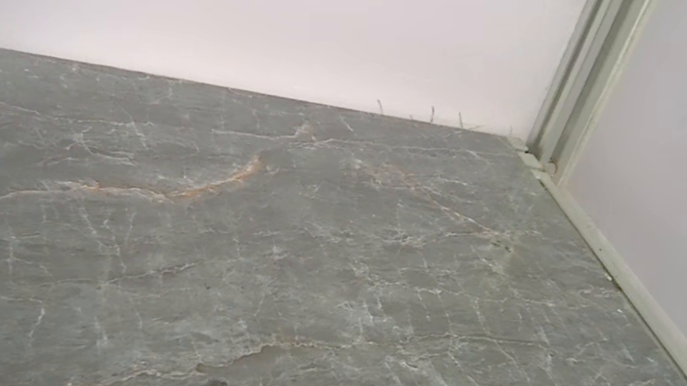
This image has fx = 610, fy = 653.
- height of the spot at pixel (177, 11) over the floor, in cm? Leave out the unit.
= 3.6
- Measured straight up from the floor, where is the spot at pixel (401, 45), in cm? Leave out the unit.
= 4.2
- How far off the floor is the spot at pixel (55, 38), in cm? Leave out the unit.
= 0.0
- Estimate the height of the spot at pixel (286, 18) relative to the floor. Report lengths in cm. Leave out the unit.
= 4.6
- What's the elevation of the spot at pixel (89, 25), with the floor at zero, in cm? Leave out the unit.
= 1.6
